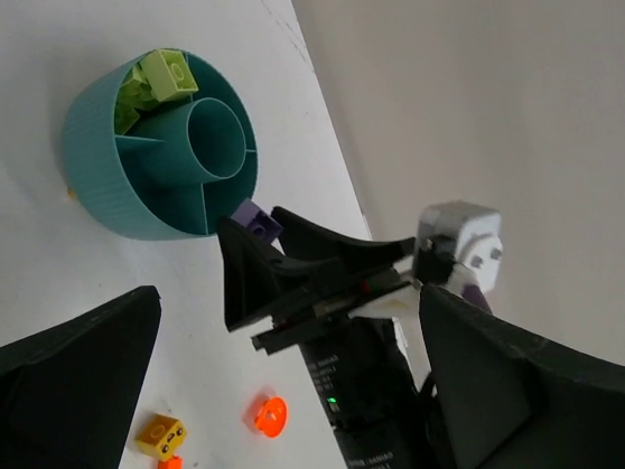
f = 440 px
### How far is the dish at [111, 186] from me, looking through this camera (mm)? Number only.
305

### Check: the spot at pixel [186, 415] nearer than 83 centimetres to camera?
yes

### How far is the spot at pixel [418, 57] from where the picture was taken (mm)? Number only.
634

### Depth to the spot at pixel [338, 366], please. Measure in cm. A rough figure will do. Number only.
24

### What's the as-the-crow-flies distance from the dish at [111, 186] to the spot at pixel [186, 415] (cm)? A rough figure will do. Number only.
25

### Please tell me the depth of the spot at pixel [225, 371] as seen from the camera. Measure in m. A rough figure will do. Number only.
0.48

